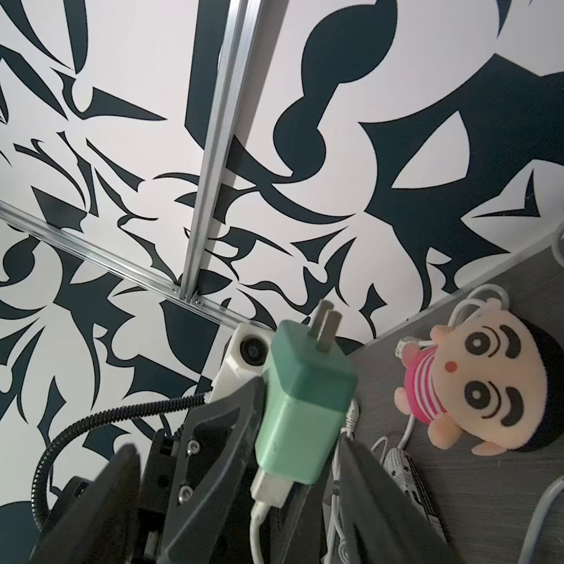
Suppose a tracker confused the two and placed the plush doll near [487, 389] at the teal plug adapter near [301, 407]'s location. In the image, is its error toward the right or left?
left
Rotate the picture 90 degrees anticlockwise: which edge, top or bottom, is the plush doll near [487, 389] now closer to?
top
